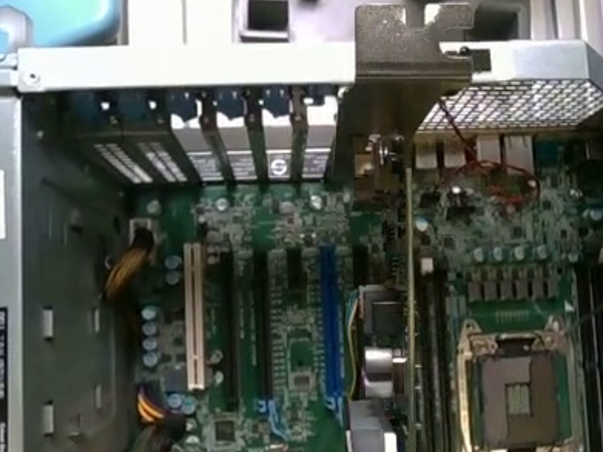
Q: please estimate depth for the CPU socket at (517, 398)
[a] 366 mm
[b] 218 mm
[c] 130 mm
A: [a] 366 mm
Q: how far the CPU socket at (517, 398) from point (45, 392)
[a] 270 mm
[b] 154 mm
A: [a] 270 mm
Q: Camera distance of point (565, 392)?
[a] 1544 mm
[b] 754 mm
[c] 368 mm
[d] 180 mm
A: [c] 368 mm
Q: which is deeper point (144, 136) or point (432, 378)
[a] point (144, 136)
[b] point (432, 378)
A: [b] point (432, 378)
